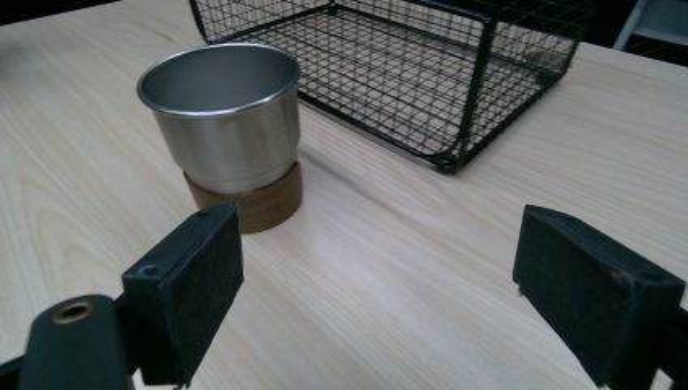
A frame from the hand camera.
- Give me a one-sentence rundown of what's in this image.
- A metal cup sits on a round brown wooden piece beside a black wire mesh basket on a light wood-grain table, with two dark gripper fingers in the foreground.
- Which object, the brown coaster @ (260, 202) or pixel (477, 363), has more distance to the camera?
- I think the brown coaster @ (260, 202).
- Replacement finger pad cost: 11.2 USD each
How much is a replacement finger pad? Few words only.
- 11.2 USD each
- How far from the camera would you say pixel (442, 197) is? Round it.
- Its depth is about 0.23 m.
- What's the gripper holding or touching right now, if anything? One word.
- Nothing
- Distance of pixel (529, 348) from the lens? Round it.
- Depth: 0.16 m.
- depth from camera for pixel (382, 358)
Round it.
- Maybe 0.16 m.
